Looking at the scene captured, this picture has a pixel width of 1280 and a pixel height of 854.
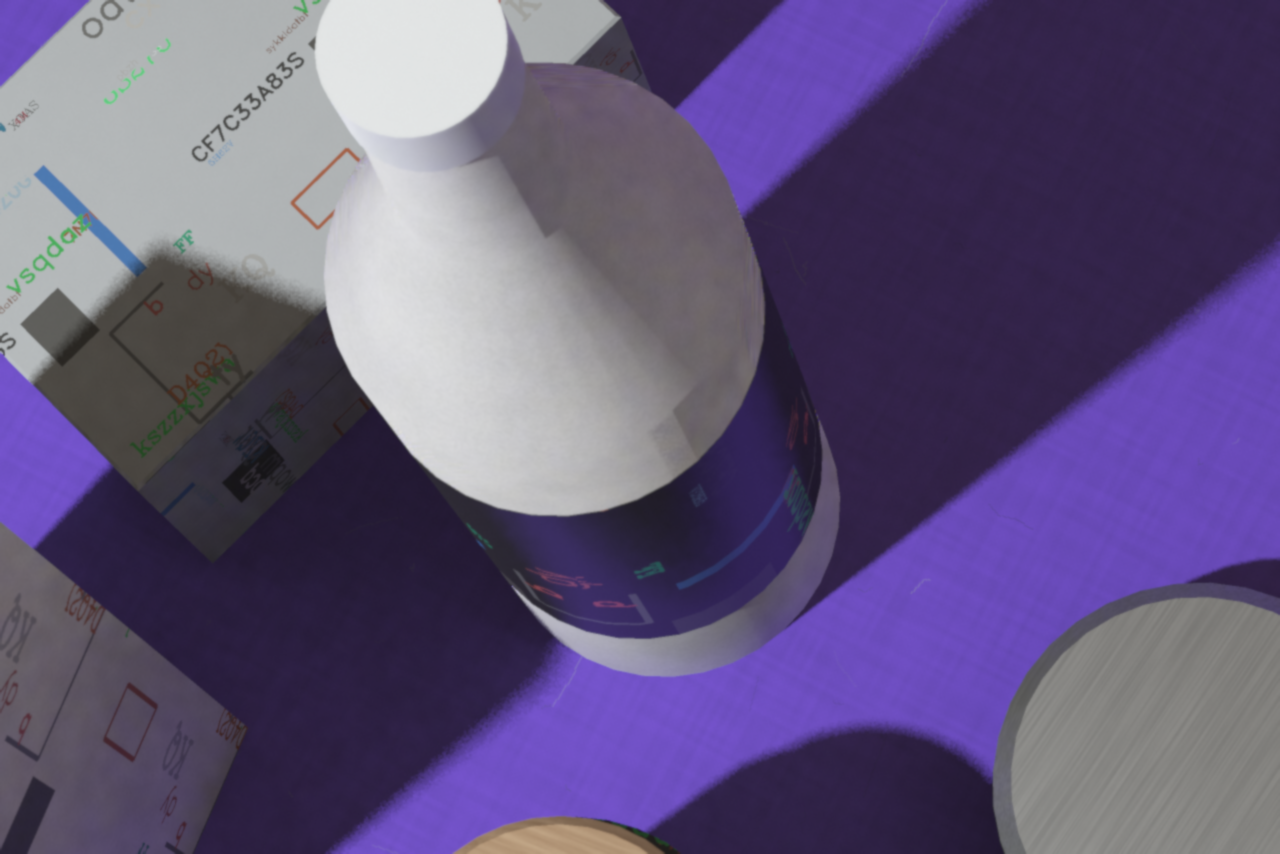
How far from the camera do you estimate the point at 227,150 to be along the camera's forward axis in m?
0.912

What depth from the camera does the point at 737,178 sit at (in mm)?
967

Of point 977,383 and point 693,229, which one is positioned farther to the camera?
point 977,383

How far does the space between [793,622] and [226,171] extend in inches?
6.20

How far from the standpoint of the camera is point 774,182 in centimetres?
96.5

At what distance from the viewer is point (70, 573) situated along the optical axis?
965 millimetres

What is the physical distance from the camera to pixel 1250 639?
2.916 feet

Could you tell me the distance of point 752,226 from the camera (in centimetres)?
96.3

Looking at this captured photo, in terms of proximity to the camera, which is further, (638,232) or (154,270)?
(154,270)

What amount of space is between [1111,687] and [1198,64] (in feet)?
0.503

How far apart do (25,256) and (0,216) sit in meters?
0.011

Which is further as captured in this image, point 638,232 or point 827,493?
point 827,493

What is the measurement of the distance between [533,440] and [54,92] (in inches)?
8.26

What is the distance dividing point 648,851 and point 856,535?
13.7cm

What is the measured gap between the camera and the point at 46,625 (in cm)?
80.4

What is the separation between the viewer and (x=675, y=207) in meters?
0.748

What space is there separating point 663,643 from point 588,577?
2.55 inches

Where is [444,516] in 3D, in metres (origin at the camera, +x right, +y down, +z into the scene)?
(-0.043, 0.020, 0.956)

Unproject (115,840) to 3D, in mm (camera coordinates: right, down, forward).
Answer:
(-108, 85, 888)

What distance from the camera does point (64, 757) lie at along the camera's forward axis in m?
0.840

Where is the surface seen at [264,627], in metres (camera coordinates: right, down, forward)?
(-0.083, 0.044, 0.955)
